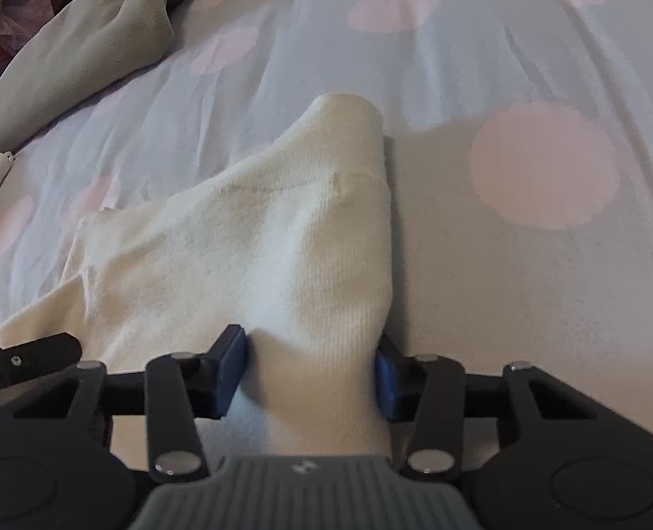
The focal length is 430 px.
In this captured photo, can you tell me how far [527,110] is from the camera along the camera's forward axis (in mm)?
187

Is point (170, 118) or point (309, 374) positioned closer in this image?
point (309, 374)

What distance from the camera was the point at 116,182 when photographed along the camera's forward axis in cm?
29.6

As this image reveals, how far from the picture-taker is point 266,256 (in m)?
0.154

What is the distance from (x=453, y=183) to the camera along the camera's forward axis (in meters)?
0.181

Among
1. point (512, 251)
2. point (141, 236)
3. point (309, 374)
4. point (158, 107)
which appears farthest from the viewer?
point (158, 107)

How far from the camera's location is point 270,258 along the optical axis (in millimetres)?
152

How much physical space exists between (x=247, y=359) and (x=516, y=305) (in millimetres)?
96

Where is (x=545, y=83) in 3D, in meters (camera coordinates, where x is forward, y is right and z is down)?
(0.191, 0.117, -0.093)

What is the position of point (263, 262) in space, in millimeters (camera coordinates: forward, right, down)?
(154, -23, -1)

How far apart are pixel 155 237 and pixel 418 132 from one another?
13.8 cm

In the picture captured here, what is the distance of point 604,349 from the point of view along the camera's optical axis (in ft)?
0.410

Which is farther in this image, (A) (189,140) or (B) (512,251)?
(A) (189,140)

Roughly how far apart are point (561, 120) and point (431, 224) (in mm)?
87

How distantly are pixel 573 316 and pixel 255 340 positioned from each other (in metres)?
0.112

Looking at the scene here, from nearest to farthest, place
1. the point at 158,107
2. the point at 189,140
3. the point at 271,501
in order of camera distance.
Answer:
1. the point at 271,501
2. the point at 189,140
3. the point at 158,107

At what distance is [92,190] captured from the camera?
12.08 inches

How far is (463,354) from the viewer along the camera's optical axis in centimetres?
14.6

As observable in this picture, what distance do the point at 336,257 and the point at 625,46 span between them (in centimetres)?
21.6

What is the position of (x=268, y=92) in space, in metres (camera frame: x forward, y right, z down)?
(0.276, -0.039, -0.117)

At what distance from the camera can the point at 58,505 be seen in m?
0.043

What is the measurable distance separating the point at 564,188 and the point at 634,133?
53 millimetres

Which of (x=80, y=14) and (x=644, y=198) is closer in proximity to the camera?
(x=644, y=198)
